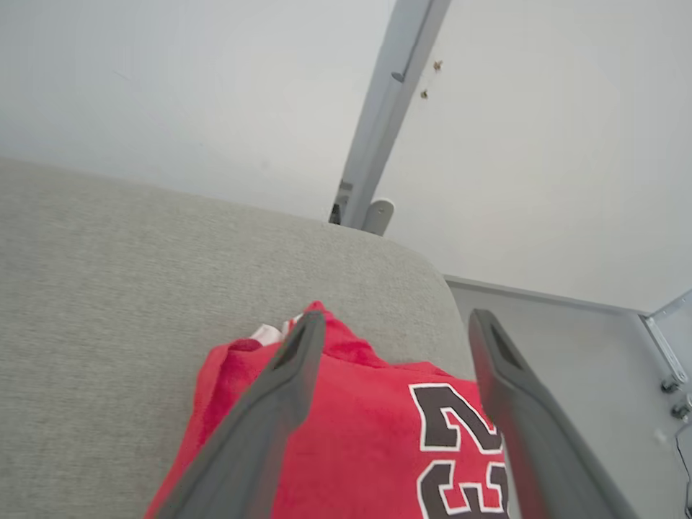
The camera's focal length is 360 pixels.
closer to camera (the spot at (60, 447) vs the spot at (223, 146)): The spot at (60, 447)
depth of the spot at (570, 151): 61 cm
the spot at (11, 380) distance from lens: 23 cm
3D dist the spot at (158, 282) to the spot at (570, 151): 68 cm
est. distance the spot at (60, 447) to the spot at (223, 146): 36 cm
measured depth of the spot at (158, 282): 31 cm
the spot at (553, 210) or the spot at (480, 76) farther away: The spot at (553, 210)
